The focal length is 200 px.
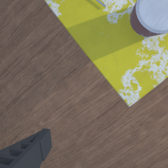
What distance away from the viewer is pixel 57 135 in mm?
1214

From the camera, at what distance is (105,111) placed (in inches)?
44.39

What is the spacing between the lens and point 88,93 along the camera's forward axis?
112.2cm

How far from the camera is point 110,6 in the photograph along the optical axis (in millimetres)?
346

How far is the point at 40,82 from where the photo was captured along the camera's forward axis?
1.158 metres

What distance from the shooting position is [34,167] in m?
0.112

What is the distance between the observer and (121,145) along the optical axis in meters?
1.158

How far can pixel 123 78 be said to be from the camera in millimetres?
369
